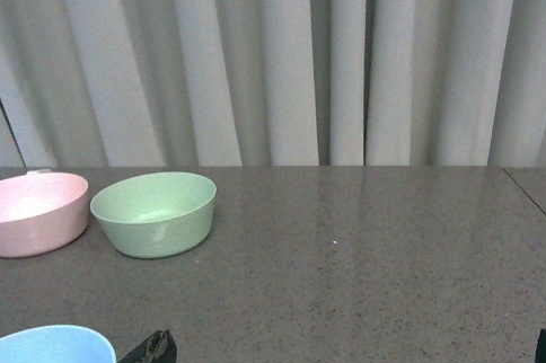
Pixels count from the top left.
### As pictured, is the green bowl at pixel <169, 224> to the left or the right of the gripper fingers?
Left.

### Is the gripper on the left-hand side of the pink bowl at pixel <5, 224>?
No.

